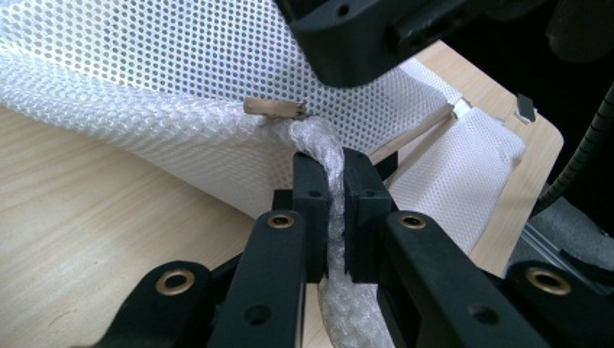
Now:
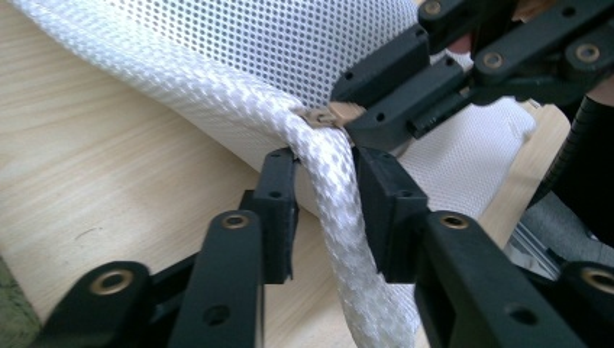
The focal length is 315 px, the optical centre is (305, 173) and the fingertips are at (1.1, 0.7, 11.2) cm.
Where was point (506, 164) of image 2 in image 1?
[495, 193]
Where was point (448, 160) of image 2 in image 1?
[433, 195]
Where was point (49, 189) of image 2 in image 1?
[22, 274]
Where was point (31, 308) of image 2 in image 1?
out of view
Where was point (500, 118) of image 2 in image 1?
[487, 143]
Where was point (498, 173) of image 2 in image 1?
[487, 204]
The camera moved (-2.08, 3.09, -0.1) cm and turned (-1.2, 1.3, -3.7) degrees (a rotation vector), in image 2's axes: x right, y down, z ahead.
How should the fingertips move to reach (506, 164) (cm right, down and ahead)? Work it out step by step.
In image 1: (495, 193)
Lens distortion: small
With the camera's turn undone = (495, 193) rotated by (1.2, -1.3, 3.7) degrees = (484, 198)
Parallax in y = 198 − 164 = 34 px
Pixels from centre = 198 − 173 = 25 px
Depth = (focal length × move down − pixels from centre × move ahead) ÷ parallax = (315 × 3.09 − 25 × (-0.1)) ÷ 34 = (973.35 − (-2.5)) ÷ 34 = 975.85 ÷ 34 = 28.7 cm
Right of the camera ≈ 18.5 cm
Down from the camera ≈ -0.8 cm
Offset = (right, down, depth) − fingertips = (18.5, -0.8, 28.7) − (1.1, 0.7, 11.2) = (17.4, -1.5, 17.5) cm
Is that point where the fingertips would close? no
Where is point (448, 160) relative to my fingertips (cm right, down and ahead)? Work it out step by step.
In image 1: (433, 195)
Lens distortion: small
With the camera's turn undone = (433, 195) rotated by (1.2, -1.3, 3.7) degrees = (423, 196)
Parallax in y = 196 − 160 = 36 px
Pixels from centre = 196 − 173 = 23 px
Depth = (focal length × move down − pixels from centre × move ahead) ÷ parallax = (315 × 3.09 − 23 × (-0.1)) ÷ 36 = (973.35 − (-2.3)) ÷ 36 = 975.65 ÷ 36 = 27.1 cm
Right of the camera = (x − centre x) × depth ÷ focal length = (448 − 305) × 27.1 ÷ 315 = 12.3 cm
Down from the camera = (y − centre y) × depth ÷ focal length = (160 − 173) × 27.1 ÷ 315 = -1.1 cm
Offset = (right, down, depth) − fingertips = (12.3, -1.1, 27.1) − (1.1, 0.7, 11.2) = (11.2, -1.8, 15.9) cm
Is that point where the fingertips would close? no
